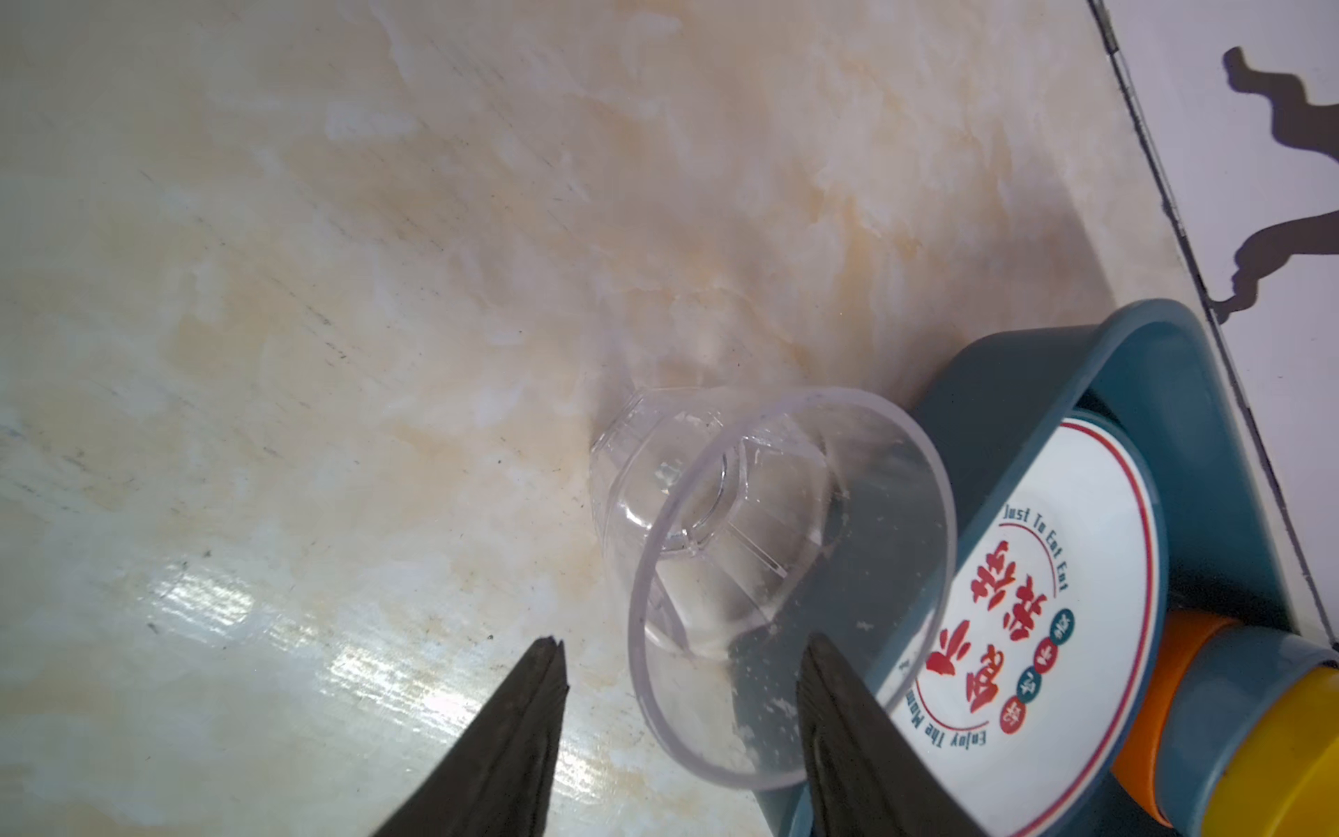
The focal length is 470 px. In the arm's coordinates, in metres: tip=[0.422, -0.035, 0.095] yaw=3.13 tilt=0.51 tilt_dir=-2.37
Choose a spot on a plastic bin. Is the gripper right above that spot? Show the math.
Plastic bin: at (1015, 377)
Going straight down, the gripper lands at: (584, 522)
Gap right in the picture ≈ 0.150 m
Gap up in the picture ≈ 0.049 m
Picture right, in the arm's axes = (cos(yaw), sin(yaw)) = (cos(3.13), sin(3.13)) = (-1.000, 0.012)
Picture up, in the arm's axes = (-sin(yaw), cos(yaw)) = (-0.012, -1.000)
Move = gap right × picture right + gap up × picture up = 0.150 × (-1.000, 0.012) + 0.049 × (-0.012, -1.000) = (-0.151, -0.047) m
Goal = tip + move = (0.422, -0.035) + (-0.151, -0.047) = (0.271, -0.082) m
Length of the move = √((-0.151)² + (-0.047)²) = 0.158 m
Lined up (within 0.02 m)? 0.158 ≥ 0.02, so no
